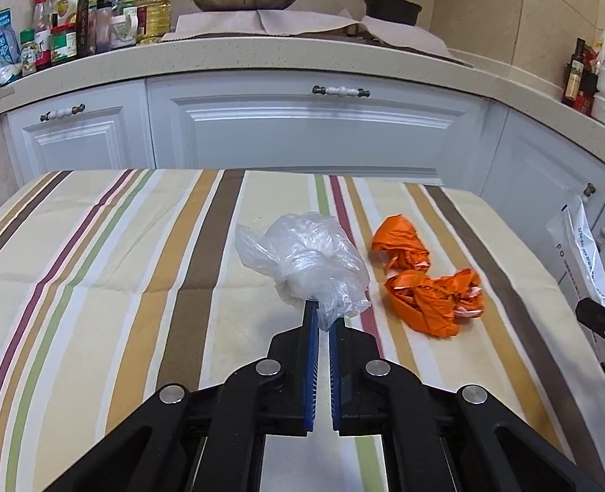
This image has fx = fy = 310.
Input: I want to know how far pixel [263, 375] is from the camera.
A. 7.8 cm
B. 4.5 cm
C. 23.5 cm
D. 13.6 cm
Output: A
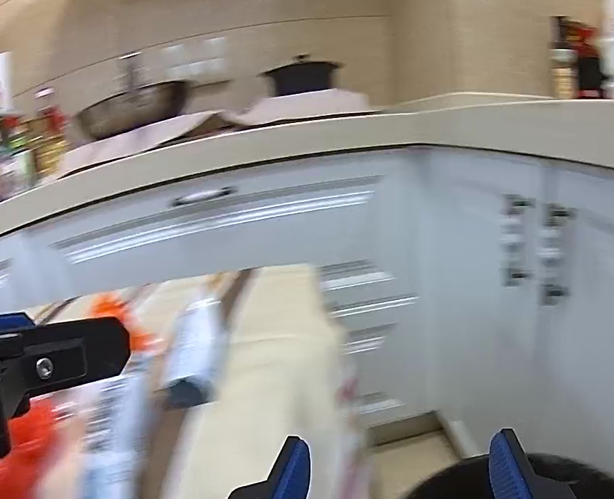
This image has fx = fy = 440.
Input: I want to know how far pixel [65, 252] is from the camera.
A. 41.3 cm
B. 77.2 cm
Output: B
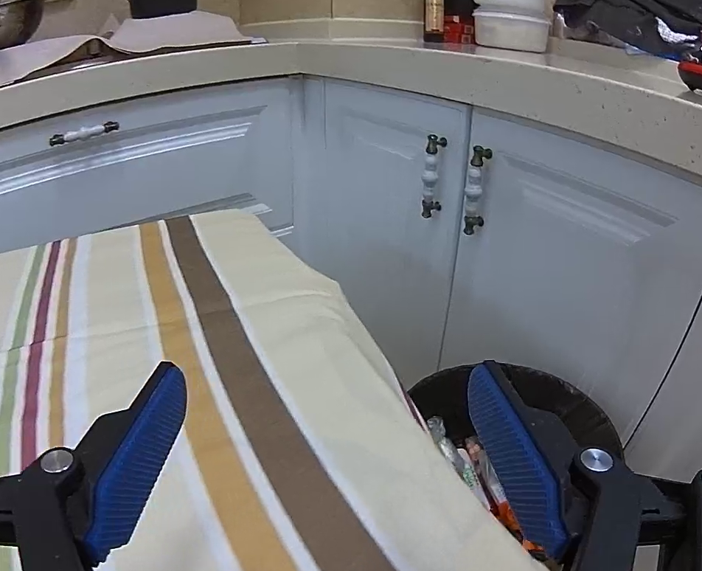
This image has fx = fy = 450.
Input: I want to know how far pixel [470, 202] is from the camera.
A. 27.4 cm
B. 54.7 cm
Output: B
